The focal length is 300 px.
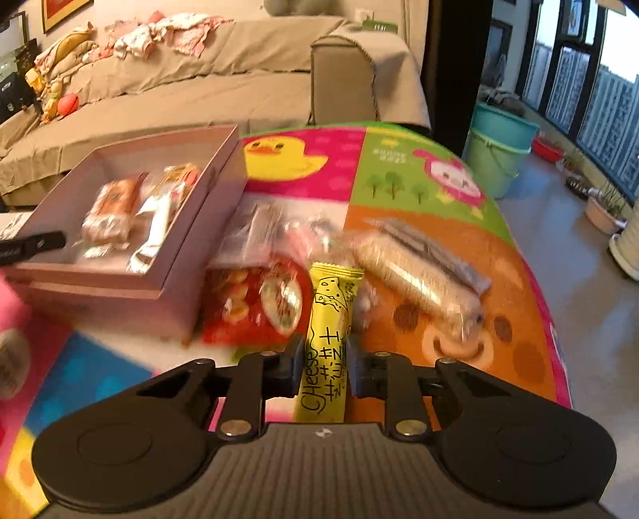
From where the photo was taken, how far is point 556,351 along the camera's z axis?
0.20 m

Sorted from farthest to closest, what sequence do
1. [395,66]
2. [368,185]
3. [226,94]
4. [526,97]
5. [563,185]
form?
1. [526,97]
2. [563,185]
3. [226,94]
4. [395,66]
5. [368,185]

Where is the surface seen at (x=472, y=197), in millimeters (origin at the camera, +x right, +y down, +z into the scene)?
(169, -83, 305)

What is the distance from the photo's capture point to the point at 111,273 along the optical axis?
13.5 centimetres

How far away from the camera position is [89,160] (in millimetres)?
252

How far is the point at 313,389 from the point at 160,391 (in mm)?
66

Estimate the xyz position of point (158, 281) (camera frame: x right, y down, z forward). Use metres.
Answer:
(-0.090, 0.006, 0.144)

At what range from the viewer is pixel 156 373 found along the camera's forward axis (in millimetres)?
165

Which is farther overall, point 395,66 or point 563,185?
point 563,185

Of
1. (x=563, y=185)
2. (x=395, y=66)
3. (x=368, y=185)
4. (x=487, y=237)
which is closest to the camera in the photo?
(x=487, y=237)

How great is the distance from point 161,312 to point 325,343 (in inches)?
3.93

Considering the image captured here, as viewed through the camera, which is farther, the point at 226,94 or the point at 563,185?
the point at 563,185

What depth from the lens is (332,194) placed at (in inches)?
11.56

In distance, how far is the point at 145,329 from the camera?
173mm

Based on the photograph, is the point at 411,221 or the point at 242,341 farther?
the point at 411,221

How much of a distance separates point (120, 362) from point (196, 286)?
0.268ft

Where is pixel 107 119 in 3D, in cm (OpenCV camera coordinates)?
(-91.5, -63.3, 88.5)

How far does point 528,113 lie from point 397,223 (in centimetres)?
351.5

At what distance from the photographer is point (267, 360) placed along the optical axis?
0.09 metres

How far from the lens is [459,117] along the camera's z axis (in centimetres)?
105.6

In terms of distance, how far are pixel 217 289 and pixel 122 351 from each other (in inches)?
3.42

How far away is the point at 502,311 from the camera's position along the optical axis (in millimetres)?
198

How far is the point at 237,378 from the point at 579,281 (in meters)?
1.47
